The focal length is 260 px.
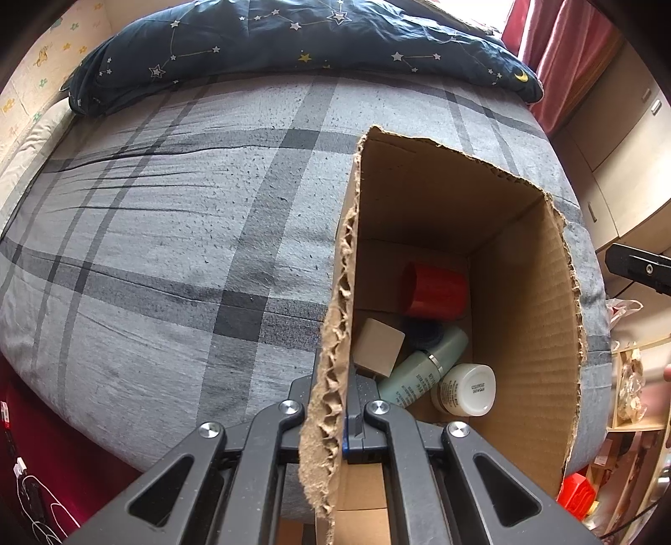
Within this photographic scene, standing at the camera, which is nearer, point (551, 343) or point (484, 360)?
point (551, 343)

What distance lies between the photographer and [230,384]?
0.621ft

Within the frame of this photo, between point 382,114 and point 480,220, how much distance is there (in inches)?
8.43

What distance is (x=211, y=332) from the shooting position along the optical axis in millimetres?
204

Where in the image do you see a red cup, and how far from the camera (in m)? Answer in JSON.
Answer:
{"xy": [435, 291], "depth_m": 0.180}

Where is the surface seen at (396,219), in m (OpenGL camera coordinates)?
(0.048, 0.051, -0.195)

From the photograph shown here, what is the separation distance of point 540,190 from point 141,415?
0.398 m

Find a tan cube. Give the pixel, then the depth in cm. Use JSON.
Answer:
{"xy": [377, 346], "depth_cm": 16.3}

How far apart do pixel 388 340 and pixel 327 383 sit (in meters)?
0.096

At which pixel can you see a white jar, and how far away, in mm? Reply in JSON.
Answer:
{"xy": [467, 389], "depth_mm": 151}

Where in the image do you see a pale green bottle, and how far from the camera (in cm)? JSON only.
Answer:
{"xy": [424, 367], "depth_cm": 16.6}

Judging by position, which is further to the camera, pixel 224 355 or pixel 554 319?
pixel 224 355

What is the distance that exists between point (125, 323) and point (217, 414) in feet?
0.472

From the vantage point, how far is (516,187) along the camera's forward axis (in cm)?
13.8

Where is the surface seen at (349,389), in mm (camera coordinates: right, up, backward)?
(6, -40, -93)

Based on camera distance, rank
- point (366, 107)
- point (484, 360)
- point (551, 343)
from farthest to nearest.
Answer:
point (366, 107) → point (484, 360) → point (551, 343)

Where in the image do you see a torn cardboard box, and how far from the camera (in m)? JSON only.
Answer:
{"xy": [524, 319], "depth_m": 0.153}

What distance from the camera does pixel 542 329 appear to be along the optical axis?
0.134 m

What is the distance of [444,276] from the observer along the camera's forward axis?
0.183 meters

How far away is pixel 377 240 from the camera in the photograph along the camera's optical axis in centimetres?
22.4

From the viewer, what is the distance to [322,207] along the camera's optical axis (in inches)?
9.56

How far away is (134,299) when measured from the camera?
0.211 metres
